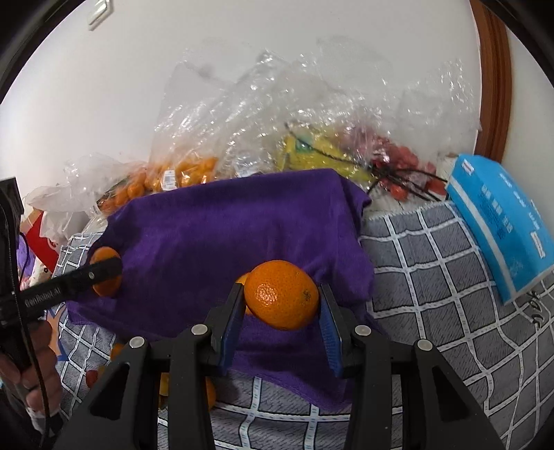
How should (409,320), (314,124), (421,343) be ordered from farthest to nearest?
1. (314,124)
2. (409,320)
3. (421,343)

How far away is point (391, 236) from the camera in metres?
0.19

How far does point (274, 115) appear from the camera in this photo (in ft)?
0.88

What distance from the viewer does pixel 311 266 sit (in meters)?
0.18

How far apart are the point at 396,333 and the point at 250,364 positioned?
0.350 feet

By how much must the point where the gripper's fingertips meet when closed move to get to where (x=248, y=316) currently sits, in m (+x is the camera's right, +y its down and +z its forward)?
(-0.027, 0.028, 0.032)

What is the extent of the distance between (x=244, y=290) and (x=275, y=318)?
0.02 metres

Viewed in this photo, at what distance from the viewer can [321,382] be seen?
10.1cm

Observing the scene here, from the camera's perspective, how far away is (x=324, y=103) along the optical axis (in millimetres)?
219

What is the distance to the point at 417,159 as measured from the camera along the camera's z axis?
0.770 feet

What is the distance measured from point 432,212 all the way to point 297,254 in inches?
6.15

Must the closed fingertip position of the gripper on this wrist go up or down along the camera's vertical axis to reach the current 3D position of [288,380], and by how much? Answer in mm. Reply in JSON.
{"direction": "down", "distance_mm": 52}

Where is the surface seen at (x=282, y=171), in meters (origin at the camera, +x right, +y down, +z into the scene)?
(0.001, -0.084, 0.272)

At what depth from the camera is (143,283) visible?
0.676 ft

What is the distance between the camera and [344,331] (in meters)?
0.08

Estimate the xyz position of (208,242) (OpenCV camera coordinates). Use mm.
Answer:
(-83, 7, 234)

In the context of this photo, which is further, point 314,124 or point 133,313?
point 314,124

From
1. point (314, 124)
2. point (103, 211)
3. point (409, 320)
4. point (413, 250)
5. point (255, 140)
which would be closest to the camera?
point (409, 320)

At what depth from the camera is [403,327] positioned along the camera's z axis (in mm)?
132

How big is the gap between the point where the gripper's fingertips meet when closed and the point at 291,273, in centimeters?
2.4

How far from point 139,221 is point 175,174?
0.10 meters

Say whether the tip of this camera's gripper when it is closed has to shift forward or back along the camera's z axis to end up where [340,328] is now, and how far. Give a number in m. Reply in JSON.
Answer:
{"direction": "back", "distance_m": 0.050}

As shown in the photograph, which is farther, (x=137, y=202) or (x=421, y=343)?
(x=137, y=202)

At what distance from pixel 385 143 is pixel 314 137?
0.09m

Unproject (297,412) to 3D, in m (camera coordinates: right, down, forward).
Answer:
(0.011, 0.118, 0.106)

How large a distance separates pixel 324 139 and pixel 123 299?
31.7cm

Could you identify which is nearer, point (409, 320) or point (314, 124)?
point (409, 320)
